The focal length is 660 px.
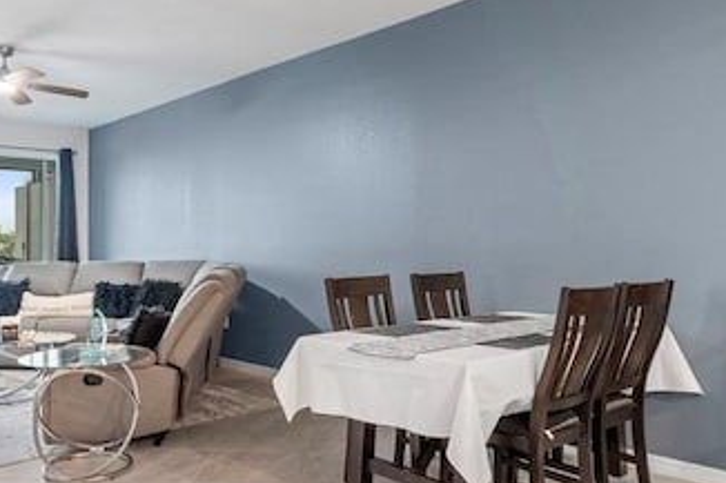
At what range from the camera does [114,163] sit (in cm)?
767

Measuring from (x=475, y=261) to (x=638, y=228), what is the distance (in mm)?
975

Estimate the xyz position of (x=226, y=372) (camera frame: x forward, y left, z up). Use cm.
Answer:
(575, 122, -116)

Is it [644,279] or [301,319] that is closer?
[644,279]

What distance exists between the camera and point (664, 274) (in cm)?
340

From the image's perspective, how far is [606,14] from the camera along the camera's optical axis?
360 cm

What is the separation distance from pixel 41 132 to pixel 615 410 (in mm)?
7203

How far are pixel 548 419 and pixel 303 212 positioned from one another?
305 cm

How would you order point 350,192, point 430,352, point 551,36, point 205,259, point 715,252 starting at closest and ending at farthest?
point 430,352
point 715,252
point 551,36
point 350,192
point 205,259

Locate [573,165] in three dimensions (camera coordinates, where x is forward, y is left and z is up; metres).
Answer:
(3.73, -1.12, 0.41)

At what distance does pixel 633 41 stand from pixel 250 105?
3307mm

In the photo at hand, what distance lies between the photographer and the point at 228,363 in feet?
19.6

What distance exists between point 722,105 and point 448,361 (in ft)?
6.27

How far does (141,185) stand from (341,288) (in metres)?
4.71

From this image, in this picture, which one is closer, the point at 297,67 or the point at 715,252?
the point at 715,252

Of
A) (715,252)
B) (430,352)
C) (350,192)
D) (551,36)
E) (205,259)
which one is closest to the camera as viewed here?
(430,352)

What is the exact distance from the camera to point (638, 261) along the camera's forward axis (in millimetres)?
3484

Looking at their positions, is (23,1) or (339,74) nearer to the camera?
(23,1)

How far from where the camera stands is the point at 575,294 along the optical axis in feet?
7.82

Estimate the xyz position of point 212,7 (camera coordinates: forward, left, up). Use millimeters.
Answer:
(4187, 970, 1488)

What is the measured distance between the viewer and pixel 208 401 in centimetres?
468

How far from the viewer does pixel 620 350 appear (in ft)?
9.20

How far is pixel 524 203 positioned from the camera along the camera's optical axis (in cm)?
392
